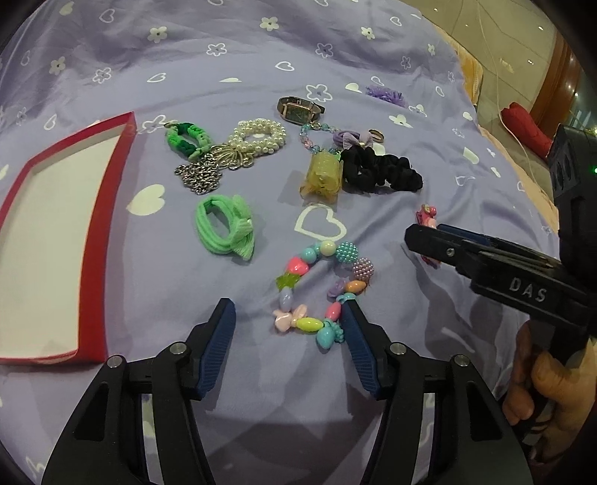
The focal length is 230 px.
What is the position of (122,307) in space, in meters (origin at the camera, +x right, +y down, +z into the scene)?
(-0.101, 0.038, 0.110)

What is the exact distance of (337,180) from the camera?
16.4cm

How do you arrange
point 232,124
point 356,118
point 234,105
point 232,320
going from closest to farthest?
point 232,320 < point 232,124 < point 234,105 < point 356,118

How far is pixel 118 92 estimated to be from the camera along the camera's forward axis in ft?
0.841

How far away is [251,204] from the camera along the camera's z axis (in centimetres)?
17.1

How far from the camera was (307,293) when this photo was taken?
0.125 metres

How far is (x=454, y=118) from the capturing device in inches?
19.45

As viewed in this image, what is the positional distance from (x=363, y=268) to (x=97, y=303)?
165 millimetres

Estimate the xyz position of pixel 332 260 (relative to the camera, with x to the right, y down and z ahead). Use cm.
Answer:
(2.7, 0.9, 13.8)

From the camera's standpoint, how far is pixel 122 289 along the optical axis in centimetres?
11.7

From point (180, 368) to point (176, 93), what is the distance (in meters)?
0.366

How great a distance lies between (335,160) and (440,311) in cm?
13.8

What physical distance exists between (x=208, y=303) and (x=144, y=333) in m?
0.043

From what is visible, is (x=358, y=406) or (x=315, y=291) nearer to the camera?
(x=358, y=406)

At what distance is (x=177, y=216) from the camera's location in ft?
0.513

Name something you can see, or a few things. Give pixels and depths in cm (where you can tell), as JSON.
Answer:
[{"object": "silver chain", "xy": [202, 177]}, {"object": "red box", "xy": [105, 224], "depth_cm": 13.4}, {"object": "green braided band", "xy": [187, 140]}, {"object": "light green hair tie", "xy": [226, 233]}, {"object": "bead bracelet", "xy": [321, 287]}, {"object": "pearl bracelet", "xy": [258, 136]}]

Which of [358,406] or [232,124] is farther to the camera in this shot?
[232,124]

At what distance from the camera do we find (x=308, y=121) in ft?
0.823
